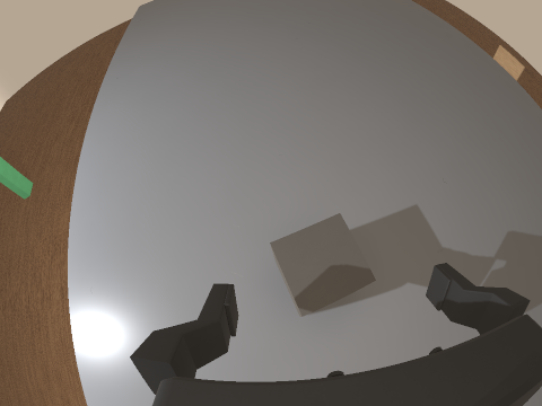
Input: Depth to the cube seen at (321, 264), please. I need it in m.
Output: 0.144 meters
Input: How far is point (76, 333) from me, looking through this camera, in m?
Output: 0.174 meters
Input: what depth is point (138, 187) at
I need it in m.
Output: 0.243 meters
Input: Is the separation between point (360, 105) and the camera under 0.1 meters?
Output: no
